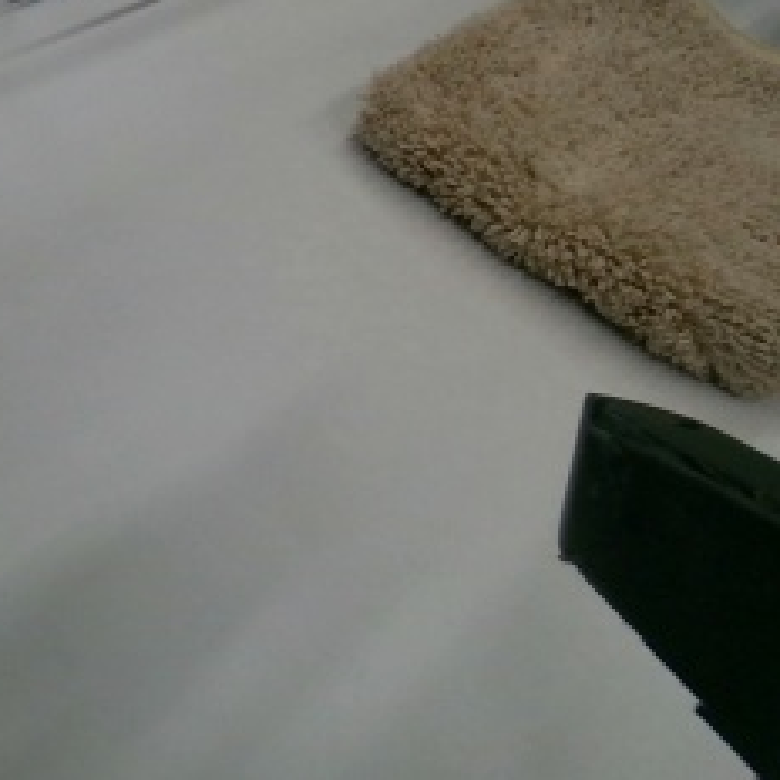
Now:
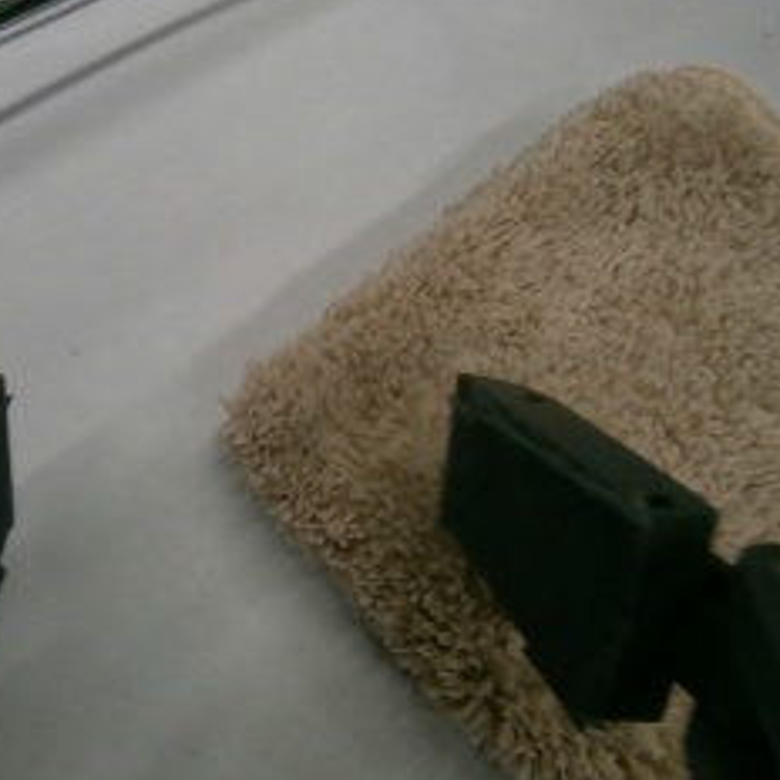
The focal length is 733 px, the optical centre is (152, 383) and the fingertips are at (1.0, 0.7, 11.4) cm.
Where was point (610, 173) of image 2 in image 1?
out of view
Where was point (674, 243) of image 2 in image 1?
[613, 35]
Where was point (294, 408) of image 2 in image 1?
[404, 91]
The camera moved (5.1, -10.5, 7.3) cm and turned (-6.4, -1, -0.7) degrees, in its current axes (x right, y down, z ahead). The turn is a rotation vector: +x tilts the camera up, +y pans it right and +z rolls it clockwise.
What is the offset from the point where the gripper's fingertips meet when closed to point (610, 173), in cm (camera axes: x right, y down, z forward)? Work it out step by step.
Match in image 1: out of view, so can't triangulate
Estimated depth ≈ 13.9 cm
Right of the camera = (x - centre x) × depth / focal length = (610 - 152) × 13.9 / 733 = 8.7 cm
Down from the camera = (y - centre y) × depth / focal length = (173 - 383) × 13.9 / 733 = -4.0 cm
From the fingertips = (right, down, depth) - fingertips = (8.7, -4.0, 13.9) - (1.0, 0.7, 11.4) = (7.7, -4.7, 2.5) cm
Is that point where the fingertips would close? no
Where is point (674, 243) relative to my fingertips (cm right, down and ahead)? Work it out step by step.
Match in image 1: (613, 35)
Lens distortion: small
Without the rotation = (613, 35) rotated by (6.4, 1, 0.7) degrees = (666, -70)
Disparity in y = -70 - 243 = -313 px
Pixels from centre = -70 - 383 = -453 px
Depth = (focal length × move down - pixels from centre × move ahead) / disparity = (733 × (-10.5) - (-453) × 7.3) / (-313) = (-7696.5 - (-3306.9)) / (-313) = -4389.6 / (-313) = 14.0 cm
Right of the camera = (x - centre x) × depth / focal length = (674 - 152) × 14.0 / 733 = 10.0 cm
Down from the camera = (y - centre y) × depth / focal length = (243 - 383) × 14.0 / 733 = -2.7 cm
From the fingertips = (right, down, depth) - fingertips = (10.0, -2.7, 14.0) - (1.0, 0.7, 11.4) = (9.0, -3.4, 2.6) cm
Is that point where the fingertips would close? no
